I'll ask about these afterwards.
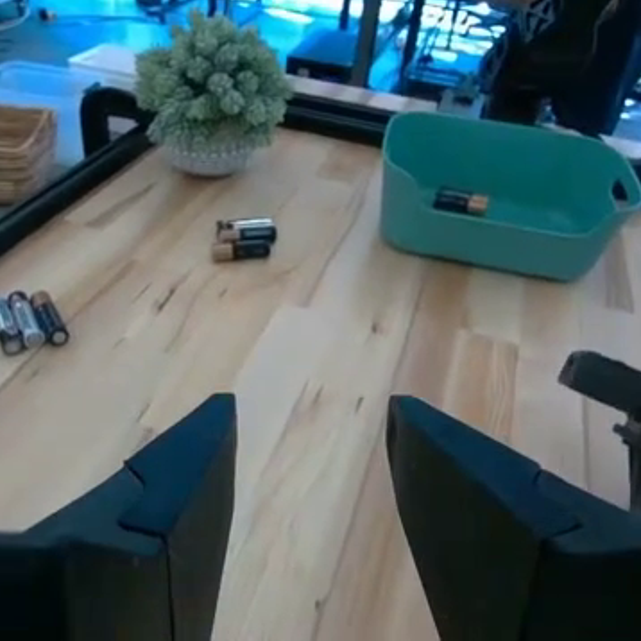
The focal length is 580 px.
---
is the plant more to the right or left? left
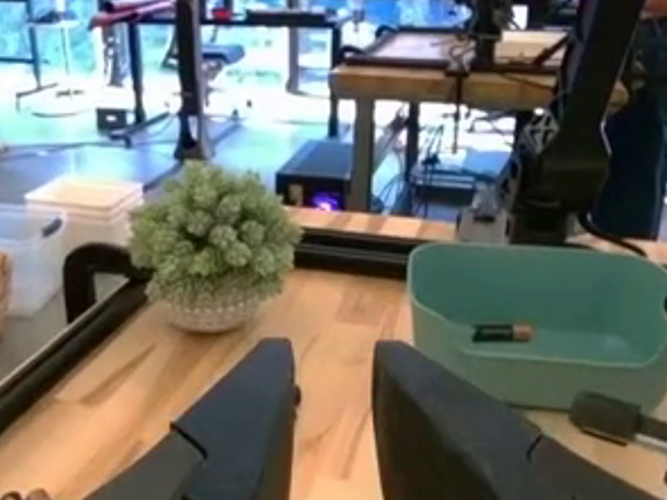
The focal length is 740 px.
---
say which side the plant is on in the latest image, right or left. left
